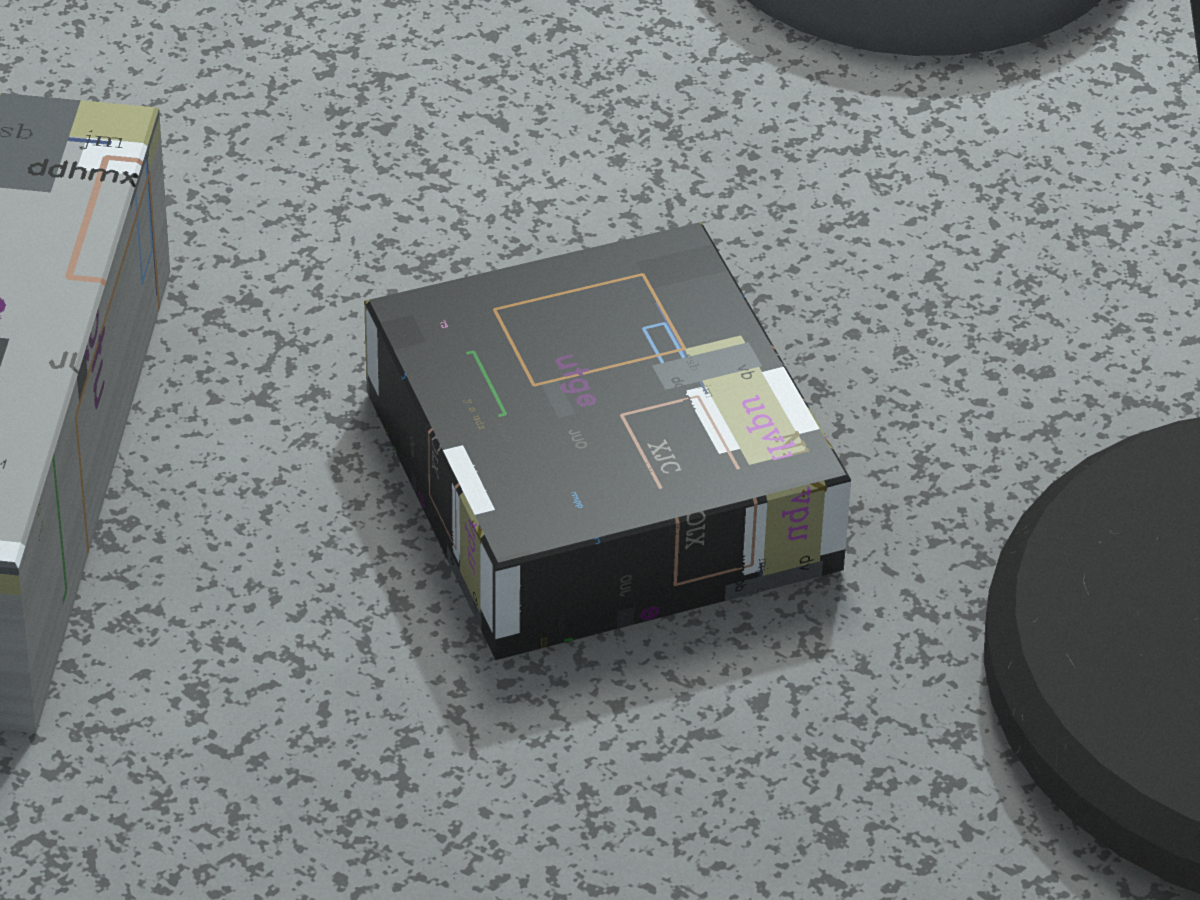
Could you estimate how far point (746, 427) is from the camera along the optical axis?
84.4cm

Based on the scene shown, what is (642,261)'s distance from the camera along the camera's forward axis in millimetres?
878

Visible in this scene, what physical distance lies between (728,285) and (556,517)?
0.074m

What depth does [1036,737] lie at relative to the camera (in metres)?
0.805

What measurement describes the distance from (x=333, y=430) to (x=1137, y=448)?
0.161 m

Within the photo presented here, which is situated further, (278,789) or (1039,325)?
(1039,325)

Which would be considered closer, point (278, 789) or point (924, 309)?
point (278, 789)

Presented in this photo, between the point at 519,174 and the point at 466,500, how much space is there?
129mm

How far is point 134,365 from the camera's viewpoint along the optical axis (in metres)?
0.881

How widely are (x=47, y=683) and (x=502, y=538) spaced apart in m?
0.091

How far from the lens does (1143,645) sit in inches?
32.14

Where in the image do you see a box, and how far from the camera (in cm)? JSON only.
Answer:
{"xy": [604, 439], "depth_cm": 84.1}

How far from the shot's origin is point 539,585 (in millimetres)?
824

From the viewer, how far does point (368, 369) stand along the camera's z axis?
88.0 cm

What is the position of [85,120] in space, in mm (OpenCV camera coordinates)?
(-103, -66, 876)

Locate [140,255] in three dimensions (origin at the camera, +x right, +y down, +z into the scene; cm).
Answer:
(-9.2, -3.9, 87.6)

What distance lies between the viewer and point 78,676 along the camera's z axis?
0.830 metres
